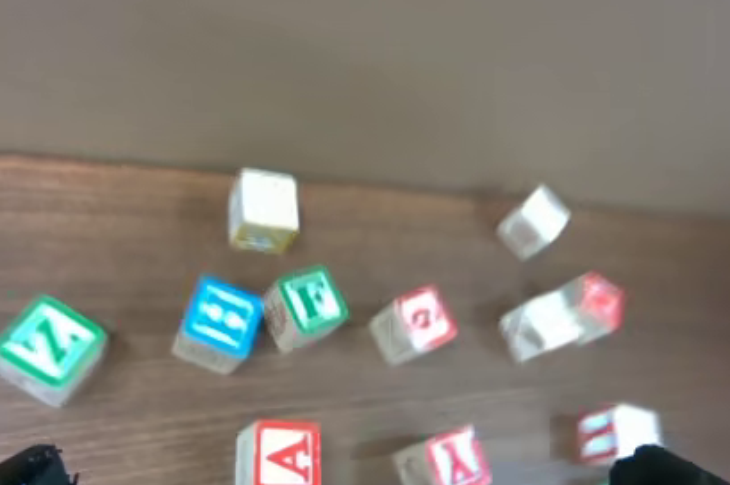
Q: In the camera view, is neither 'the gripper is left of the red-faced cube at (x=443, y=468)' nor 'the red-faced cube at (x=443, y=468) is right of the gripper' false?
A: yes
Q: If the gripper visits the cream cube at (x=530, y=227) and then comes home, is the homeward part of the trip rightward as seen from the wrist camera?
A: no
